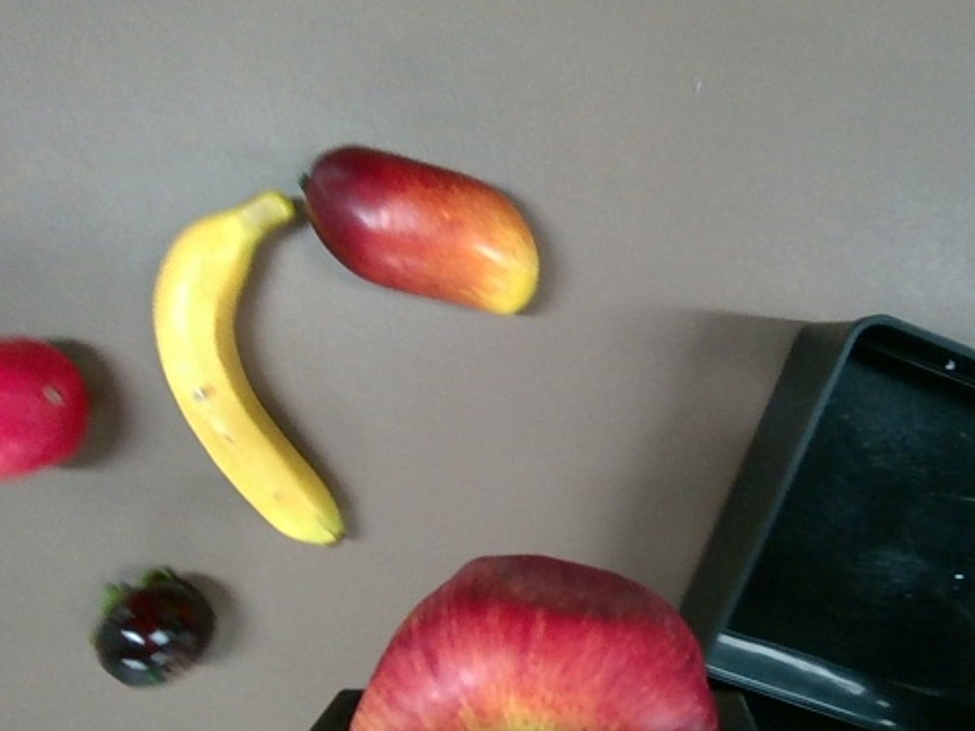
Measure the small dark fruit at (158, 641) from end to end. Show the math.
True size: about 5.7 cm
Edge pixels: (130, 585), (175, 674)
Size in the image = sqrt((175 - 130)^2 + (674 - 585)^2) = 100 px
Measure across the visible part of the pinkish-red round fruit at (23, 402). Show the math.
True size: about 7.1 cm
Edge pixels: (23, 339), (23, 475)
Size in the image = 475 - 339 = 136 px
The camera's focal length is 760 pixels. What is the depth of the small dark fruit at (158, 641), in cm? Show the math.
Depth = focal length * true size / size in the image = 760 * 5.7 / 100 = 43.3 cm
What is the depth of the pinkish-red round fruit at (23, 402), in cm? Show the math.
Depth = focal length * true size / size in the image = 760 * 7.1 / 136 = 39.7 cm
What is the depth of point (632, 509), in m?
0.446
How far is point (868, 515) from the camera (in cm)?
44.4
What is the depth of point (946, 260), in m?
0.411
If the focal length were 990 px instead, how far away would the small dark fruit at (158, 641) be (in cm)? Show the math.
Depth = focal length * true size / size in the image = 990 * 5.7 / 100 = 56.4 cm
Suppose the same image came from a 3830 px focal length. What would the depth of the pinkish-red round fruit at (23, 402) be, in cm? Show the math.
Depth = focal length * true size / size in the image = 3830 * 7.1 / 136 = 199.9 cm
